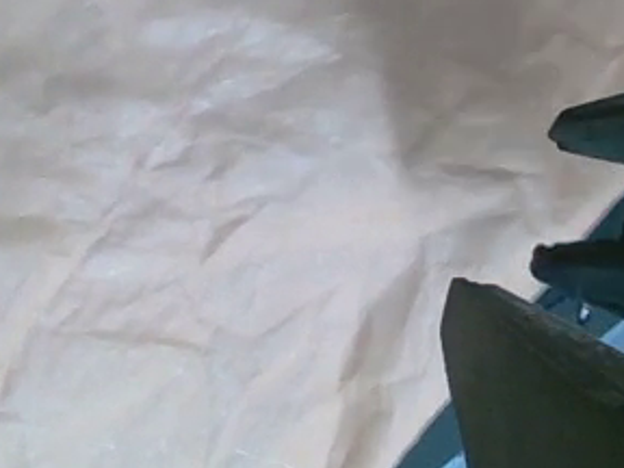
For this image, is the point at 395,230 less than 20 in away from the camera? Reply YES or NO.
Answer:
YES.
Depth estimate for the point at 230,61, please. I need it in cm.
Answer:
20.8 cm.
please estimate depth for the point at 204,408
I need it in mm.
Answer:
249 mm.
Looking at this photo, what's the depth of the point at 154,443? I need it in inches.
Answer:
9.4 in.
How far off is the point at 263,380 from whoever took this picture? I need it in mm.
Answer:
262 mm.
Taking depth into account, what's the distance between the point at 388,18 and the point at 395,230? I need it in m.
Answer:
0.067 m.
